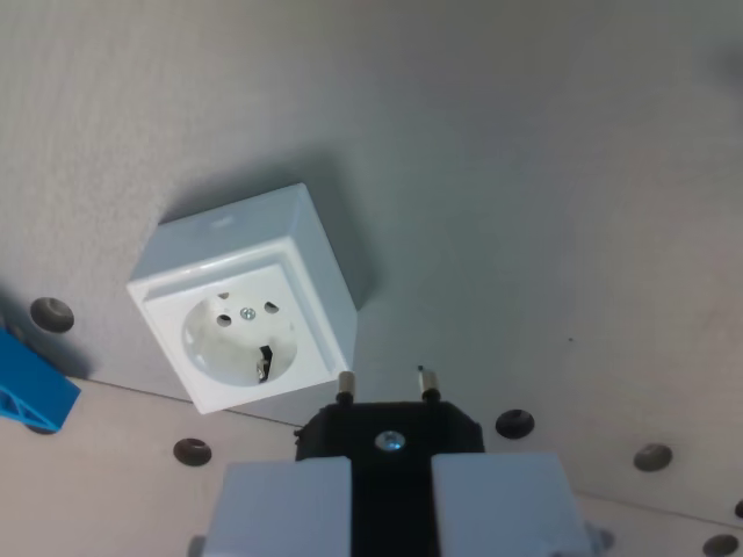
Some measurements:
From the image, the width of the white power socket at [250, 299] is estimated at 3in.
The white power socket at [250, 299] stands 2in high.
